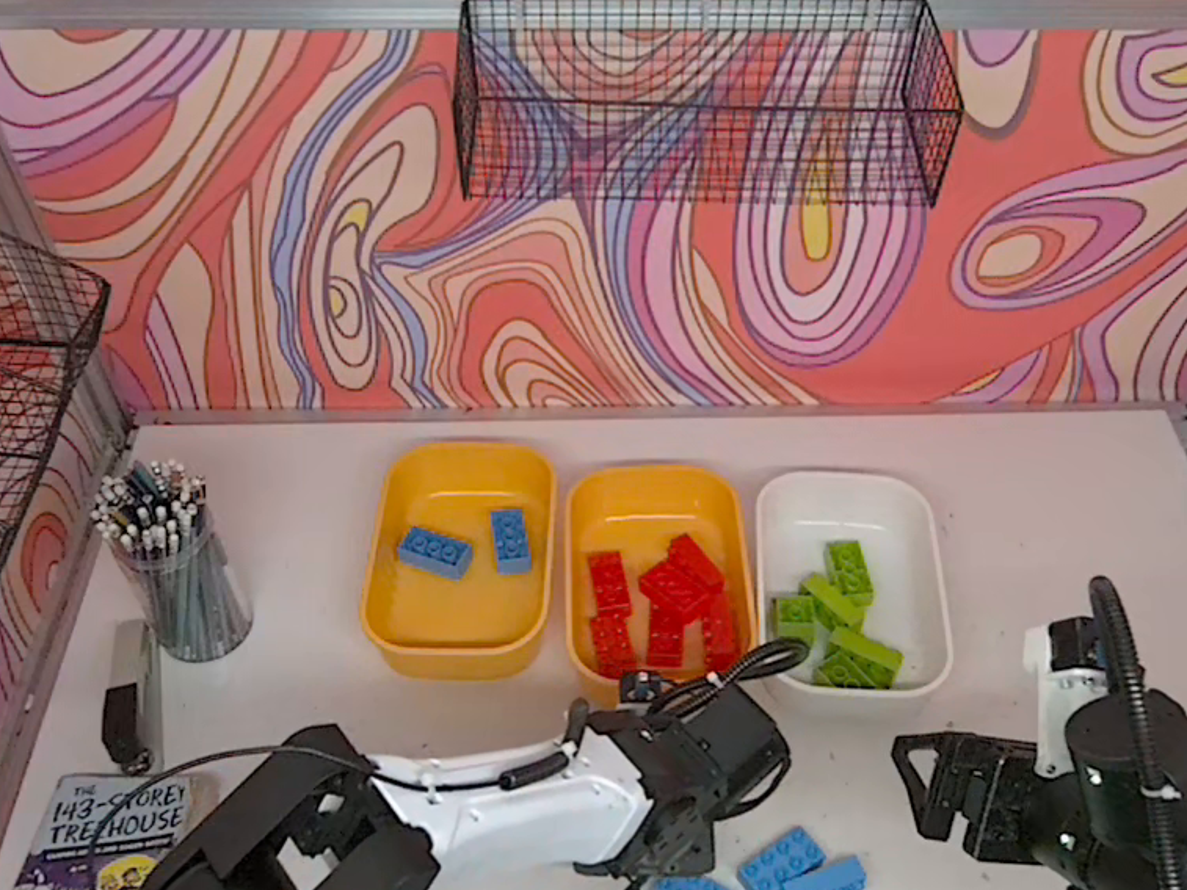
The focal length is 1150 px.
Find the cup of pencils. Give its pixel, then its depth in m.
(154, 519), 0.915 m
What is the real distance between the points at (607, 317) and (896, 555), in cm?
38.5
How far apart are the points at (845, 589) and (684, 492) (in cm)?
17.7
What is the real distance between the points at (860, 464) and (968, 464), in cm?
11.6
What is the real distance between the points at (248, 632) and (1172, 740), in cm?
79.1
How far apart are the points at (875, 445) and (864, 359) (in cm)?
9.5
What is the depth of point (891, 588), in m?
1.092
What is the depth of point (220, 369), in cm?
123.8
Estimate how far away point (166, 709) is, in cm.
101.3
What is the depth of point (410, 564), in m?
1.101
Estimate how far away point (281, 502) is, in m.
1.271
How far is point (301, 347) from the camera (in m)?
1.222
